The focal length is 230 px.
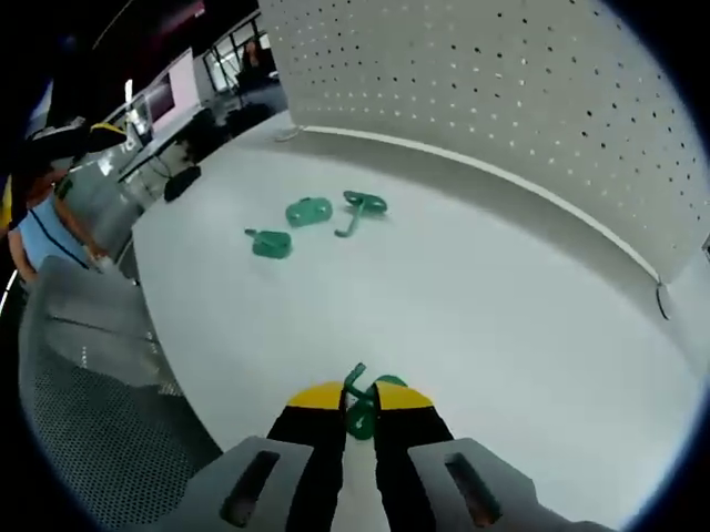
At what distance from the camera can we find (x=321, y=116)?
13.24 inches

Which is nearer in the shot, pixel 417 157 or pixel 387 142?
pixel 417 157

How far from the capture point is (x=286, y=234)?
20.3 cm

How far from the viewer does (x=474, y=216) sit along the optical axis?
199mm

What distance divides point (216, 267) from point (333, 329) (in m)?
0.144

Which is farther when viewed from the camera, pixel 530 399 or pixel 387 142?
pixel 387 142

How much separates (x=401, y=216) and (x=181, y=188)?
42.3 centimetres

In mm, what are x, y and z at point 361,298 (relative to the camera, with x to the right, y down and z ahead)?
(1, 17, 167)

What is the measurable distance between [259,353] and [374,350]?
83mm

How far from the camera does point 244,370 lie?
0.477 feet

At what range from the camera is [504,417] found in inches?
4.11

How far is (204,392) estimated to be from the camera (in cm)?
13.6

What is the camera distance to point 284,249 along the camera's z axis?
0.648 feet

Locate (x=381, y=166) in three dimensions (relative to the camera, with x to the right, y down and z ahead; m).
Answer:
(0.027, -0.131, 0.264)

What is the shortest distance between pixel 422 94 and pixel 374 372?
0.295m

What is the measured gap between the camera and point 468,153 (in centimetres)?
24.1

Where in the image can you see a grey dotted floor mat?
(94, 433)

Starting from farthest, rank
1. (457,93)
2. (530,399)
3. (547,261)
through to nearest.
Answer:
(457,93) > (547,261) > (530,399)
